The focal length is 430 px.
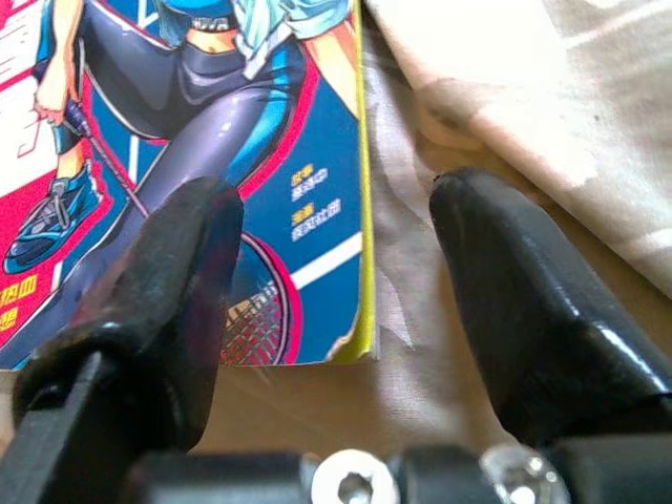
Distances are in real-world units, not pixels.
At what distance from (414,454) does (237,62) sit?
11.5 centimetres

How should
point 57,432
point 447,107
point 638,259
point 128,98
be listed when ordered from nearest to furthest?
point 57,432 → point 638,259 → point 447,107 → point 128,98

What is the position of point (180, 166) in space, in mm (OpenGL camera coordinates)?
(-44, 23, -123)

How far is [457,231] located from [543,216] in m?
0.020

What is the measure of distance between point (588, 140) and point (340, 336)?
0.070 meters

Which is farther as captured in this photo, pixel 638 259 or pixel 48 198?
pixel 48 198

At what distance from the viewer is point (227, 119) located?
0.121m

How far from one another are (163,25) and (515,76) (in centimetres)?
11.0

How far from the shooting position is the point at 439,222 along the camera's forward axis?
102mm

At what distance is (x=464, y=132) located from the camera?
0.345 ft

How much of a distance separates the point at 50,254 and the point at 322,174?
0.092 m

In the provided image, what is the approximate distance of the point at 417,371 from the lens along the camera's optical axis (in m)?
0.107

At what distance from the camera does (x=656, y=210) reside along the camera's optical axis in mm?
85

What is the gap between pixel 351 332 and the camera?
0.089 m

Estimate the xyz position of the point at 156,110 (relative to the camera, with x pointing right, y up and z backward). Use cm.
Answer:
(-5.4, 4.2, -13.1)

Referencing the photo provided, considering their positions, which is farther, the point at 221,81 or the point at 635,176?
the point at 221,81

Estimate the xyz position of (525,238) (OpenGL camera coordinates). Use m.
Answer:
(0.031, 0.001, -0.065)

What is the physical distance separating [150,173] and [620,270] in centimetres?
12.6

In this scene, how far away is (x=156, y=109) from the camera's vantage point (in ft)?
0.429

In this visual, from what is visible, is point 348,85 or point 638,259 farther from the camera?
point 348,85

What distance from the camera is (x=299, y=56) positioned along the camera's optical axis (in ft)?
0.381

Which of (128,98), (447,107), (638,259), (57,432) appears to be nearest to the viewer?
(57,432)

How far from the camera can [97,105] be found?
0.456 ft
